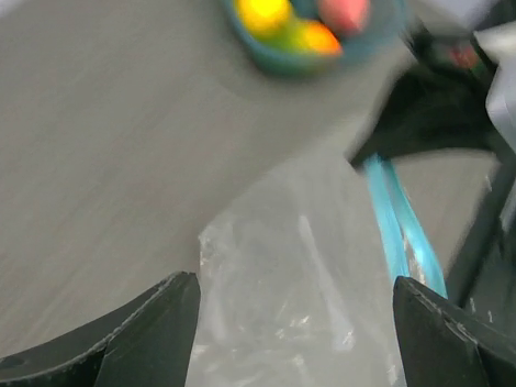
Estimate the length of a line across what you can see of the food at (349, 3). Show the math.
Real span: about 7.8 cm
Edge pixels: (316, 3), (369, 3)
Apparent span = 369 - 316 = 53 px
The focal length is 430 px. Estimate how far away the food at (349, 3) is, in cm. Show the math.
Depth = focal length * real span / apparent span = 430 * 7.8 / 53 = 63.3 cm
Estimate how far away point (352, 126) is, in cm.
62.7
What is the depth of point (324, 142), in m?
0.609
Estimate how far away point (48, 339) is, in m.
0.462
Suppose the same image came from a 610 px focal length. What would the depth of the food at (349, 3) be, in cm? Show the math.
Depth = focal length * real span / apparent span = 610 * 7.8 / 53 = 89.8 cm
